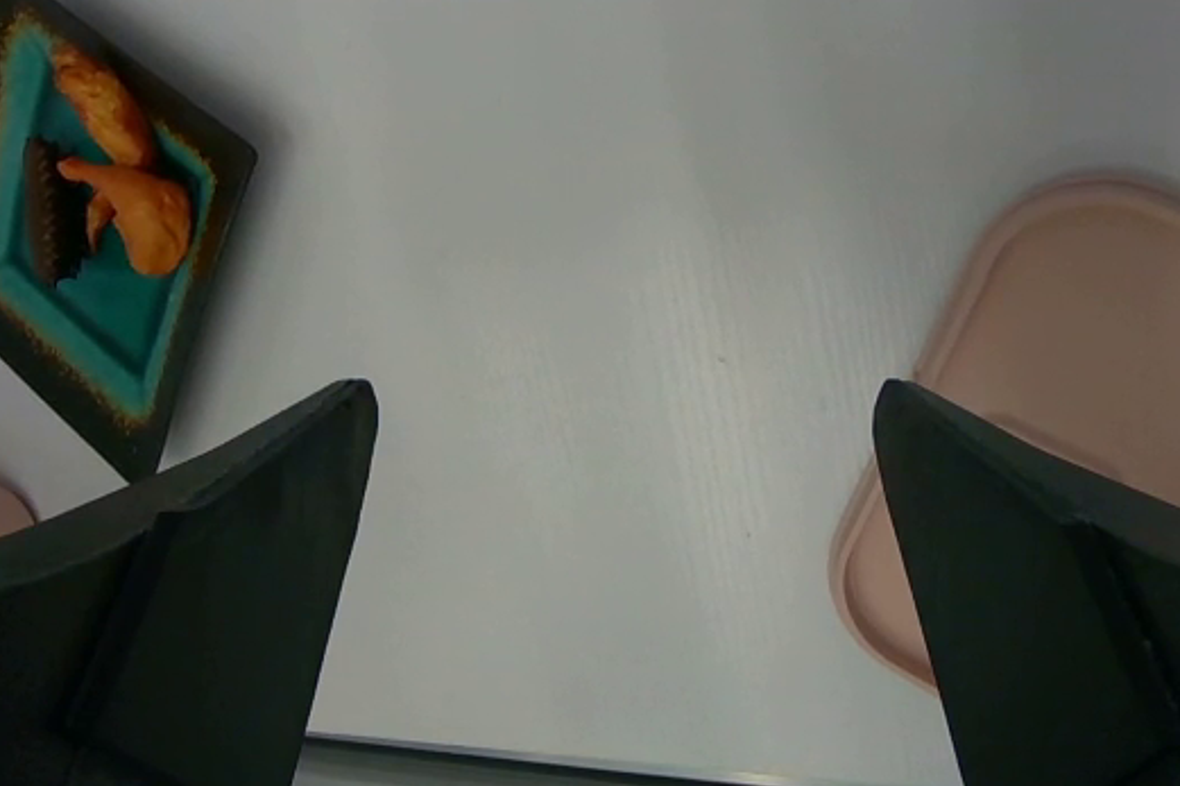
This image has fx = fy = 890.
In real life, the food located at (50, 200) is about 6.8 centimeters long.
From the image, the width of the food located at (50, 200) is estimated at 2.8 centimeters.
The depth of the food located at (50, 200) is 43.8 centimeters.
